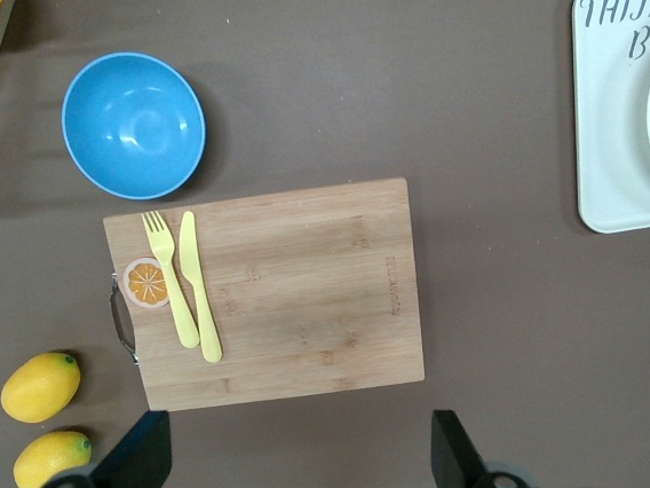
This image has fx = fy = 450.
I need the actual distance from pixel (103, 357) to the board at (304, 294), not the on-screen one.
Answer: 25.3 centimetres
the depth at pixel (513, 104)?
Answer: 46.4 centimetres
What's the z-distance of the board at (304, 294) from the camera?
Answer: 49.4 centimetres
